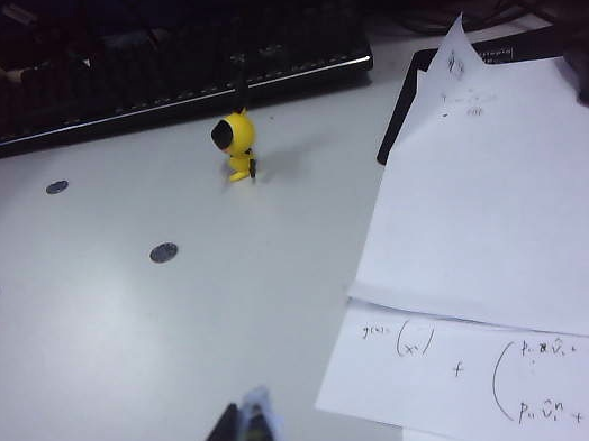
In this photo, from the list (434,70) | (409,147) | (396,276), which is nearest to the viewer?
(396,276)

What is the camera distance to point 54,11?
0.617 metres

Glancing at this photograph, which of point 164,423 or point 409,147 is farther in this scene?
point 409,147

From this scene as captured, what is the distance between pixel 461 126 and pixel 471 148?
0.033 m

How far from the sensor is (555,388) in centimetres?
22.2

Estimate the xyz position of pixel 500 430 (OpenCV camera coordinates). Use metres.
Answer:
(0.085, 0.087, 0.214)

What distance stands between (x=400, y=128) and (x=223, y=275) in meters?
0.189

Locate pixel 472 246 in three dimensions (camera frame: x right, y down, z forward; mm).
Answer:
(103, 15, 298)

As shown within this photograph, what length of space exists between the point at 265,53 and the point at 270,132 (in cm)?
9.8

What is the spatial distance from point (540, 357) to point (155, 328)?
0.202m

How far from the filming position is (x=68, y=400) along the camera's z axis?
0.885 ft

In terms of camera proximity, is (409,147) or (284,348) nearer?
(284,348)

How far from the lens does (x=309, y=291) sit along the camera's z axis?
0.970ft

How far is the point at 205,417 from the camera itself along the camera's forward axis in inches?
9.67

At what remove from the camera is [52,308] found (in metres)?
0.328

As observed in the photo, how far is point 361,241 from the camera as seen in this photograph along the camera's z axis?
0.320 m

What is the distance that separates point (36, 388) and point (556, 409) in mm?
258

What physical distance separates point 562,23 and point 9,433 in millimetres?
556

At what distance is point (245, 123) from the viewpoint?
38.3cm

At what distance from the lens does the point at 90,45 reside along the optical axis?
0.621 m

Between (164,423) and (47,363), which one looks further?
(47,363)

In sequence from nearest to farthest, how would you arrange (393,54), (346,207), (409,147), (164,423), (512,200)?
(164,423), (512,200), (346,207), (409,147), (393,54)

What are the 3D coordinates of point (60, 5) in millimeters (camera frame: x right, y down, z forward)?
(-282, -260, 613)
